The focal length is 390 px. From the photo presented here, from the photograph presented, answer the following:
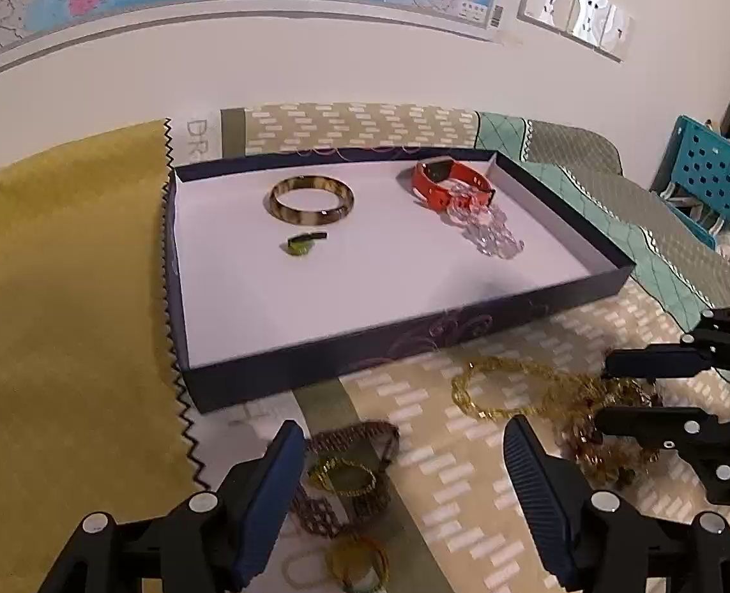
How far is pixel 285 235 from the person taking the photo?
0.818 ft

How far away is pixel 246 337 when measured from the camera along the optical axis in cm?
18.4

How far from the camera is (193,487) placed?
5.06 inches

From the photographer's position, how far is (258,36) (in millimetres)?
291

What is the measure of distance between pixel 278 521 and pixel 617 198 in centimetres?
50.1

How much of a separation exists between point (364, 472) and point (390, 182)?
0.244 metres

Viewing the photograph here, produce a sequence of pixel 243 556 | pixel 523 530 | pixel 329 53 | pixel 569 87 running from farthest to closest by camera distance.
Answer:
pixel 569 87
pixel 329 53
pixel 523 530
pixel 243 556

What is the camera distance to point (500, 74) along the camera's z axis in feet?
1.358

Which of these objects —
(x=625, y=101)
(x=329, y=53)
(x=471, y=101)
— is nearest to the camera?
(x=329, y=53)

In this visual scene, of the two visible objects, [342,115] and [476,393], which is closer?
[476,393]

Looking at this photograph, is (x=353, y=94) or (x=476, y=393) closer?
(x=476, y=393)

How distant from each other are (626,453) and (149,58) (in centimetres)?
44.5

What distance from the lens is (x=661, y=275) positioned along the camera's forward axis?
0.981 feet

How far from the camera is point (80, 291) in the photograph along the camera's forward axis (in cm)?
19.5

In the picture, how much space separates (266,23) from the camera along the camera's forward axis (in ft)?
0.935

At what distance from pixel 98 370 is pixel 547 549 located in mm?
197

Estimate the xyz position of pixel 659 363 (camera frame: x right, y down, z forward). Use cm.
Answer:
(14.9, 3.2, 15.6)

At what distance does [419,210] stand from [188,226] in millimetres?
169

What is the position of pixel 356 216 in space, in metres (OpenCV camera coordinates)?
(-0.006, -0.058, 0.276)

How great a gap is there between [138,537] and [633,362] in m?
0.216

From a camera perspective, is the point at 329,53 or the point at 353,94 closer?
the point at 329,53

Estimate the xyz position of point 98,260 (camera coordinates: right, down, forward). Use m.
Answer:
(-0.179, -0.028, 0.218)

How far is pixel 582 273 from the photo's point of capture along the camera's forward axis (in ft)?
0.891
